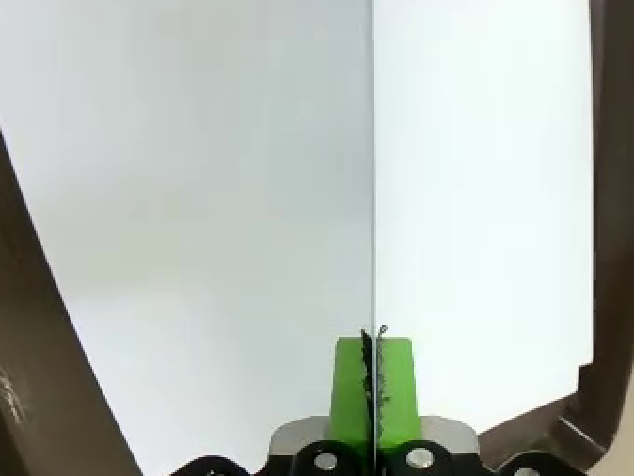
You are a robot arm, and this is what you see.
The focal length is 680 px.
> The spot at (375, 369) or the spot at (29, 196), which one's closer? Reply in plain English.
The closer one is the spot at (375, 369).
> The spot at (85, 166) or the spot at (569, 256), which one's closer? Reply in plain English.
The closer one is the spot at (85, 166).
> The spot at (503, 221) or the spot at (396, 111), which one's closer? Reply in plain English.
The closer one is the spot at (396, 111).
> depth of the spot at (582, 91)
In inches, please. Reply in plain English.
Roughly 9.9 in from the viewpoint.
